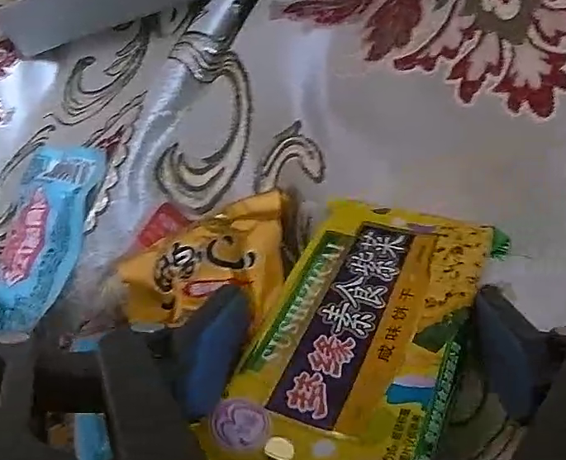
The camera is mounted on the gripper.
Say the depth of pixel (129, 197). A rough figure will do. Close to 24 centimetres.
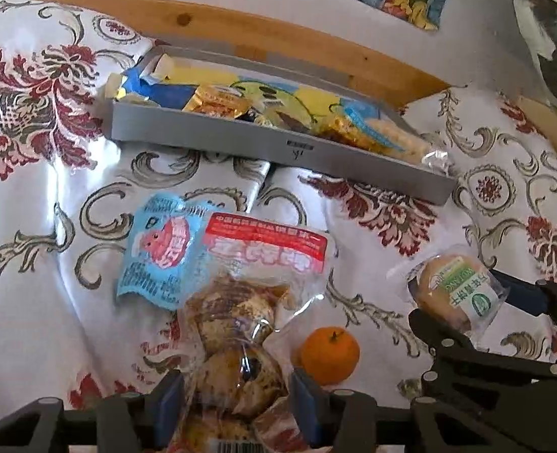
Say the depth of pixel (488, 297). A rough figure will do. Close to 20 centimetres.
